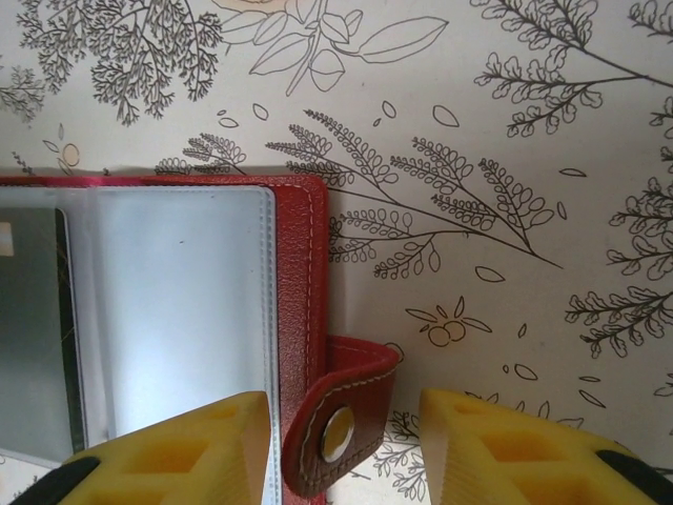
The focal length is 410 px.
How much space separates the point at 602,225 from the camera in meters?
0.08

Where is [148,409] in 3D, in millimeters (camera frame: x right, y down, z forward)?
(-59, 49, 126)

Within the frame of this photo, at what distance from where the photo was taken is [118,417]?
0.13 m

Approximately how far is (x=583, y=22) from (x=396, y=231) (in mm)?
57

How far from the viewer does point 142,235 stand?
119 millimetres

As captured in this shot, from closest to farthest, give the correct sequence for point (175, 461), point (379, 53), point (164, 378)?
point (175, 461)
point (379, 53)
point (164, 378)

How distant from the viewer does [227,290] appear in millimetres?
112

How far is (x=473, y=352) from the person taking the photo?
0.10 m

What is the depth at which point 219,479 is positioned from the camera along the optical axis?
58 mm

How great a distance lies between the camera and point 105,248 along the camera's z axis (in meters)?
0.12

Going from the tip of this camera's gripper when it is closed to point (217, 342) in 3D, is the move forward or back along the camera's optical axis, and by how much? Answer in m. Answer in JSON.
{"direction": "forward", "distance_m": 0.022}

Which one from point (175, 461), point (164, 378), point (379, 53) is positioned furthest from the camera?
point (164, 378)

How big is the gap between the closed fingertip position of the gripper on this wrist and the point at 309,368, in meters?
0.02

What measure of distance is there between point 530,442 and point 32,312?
0.15m

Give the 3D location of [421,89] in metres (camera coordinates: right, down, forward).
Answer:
(0.019, -0.037, 0.093)

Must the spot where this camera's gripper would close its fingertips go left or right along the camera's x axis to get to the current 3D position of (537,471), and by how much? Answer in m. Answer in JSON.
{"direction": "right", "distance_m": 0.027}

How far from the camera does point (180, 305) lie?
4.63 inches

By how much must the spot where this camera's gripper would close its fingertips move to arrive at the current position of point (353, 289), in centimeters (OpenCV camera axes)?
(0.2, -2.6, 1.1)

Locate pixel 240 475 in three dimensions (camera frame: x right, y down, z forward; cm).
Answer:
(-1.7, 3.8, 6.9)

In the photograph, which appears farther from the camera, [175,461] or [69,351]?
[69,351]

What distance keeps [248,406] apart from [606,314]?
76mm

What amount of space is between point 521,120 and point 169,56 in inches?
3.77

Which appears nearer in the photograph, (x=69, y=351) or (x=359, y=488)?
(x=359, y=488)

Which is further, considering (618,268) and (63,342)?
(63,342)

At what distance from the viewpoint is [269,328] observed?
0.357 feet

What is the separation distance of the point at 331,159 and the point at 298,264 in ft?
0.09
